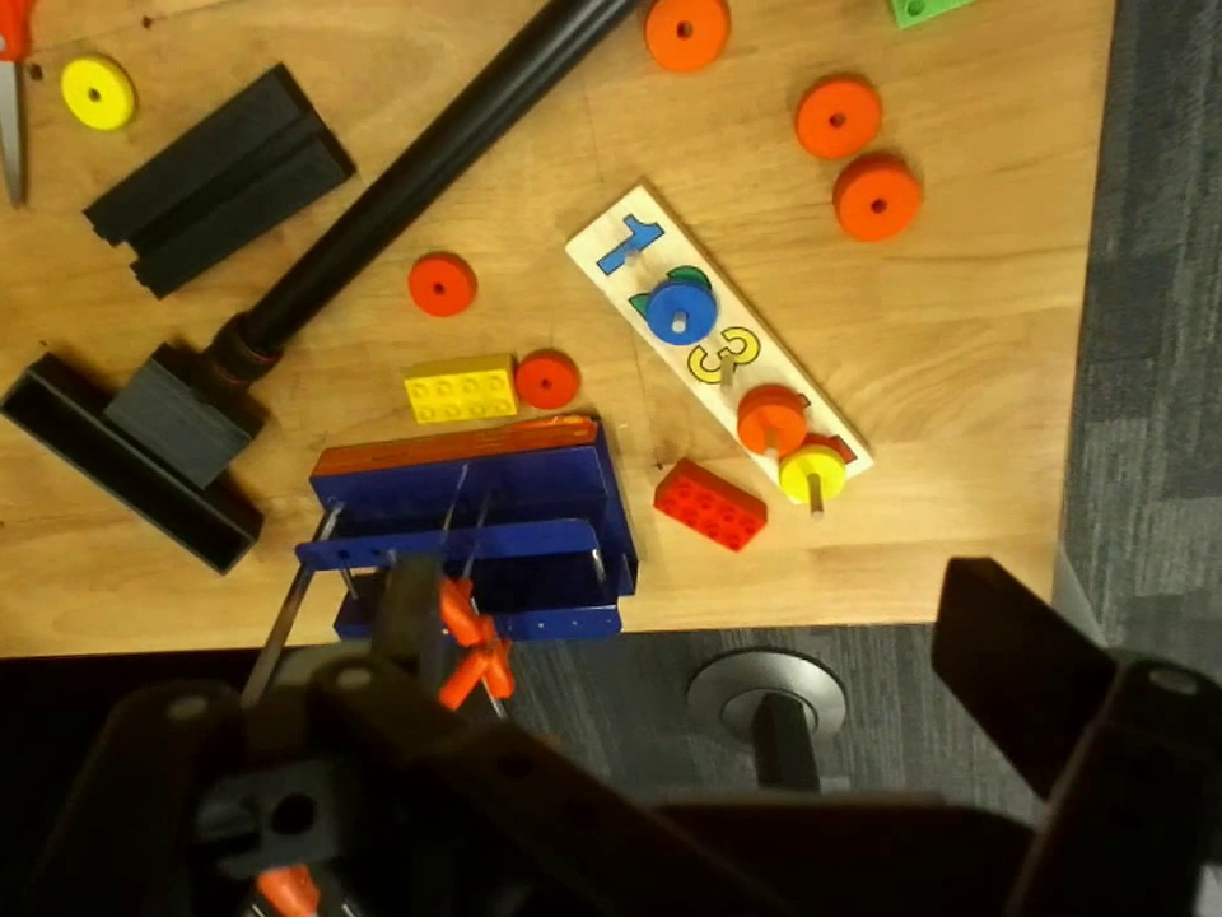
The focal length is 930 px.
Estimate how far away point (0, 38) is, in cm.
48.8
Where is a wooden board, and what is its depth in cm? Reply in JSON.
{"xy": [766, 367], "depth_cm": 52.0}
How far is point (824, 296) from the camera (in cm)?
49.9
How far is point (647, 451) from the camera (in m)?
0.58
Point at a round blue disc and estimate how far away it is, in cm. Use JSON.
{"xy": [680, 302], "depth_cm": 49.5}
